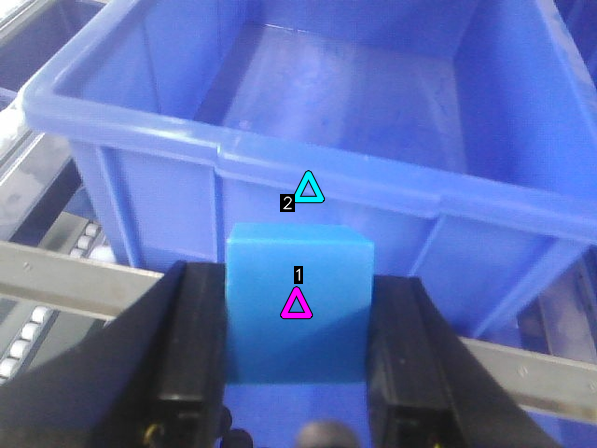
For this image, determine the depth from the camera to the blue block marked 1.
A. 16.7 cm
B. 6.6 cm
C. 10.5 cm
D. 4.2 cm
C
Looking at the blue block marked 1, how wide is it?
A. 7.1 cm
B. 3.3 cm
B
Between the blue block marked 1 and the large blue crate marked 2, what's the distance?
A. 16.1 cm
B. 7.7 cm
A
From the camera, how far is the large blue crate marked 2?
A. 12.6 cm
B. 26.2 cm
B
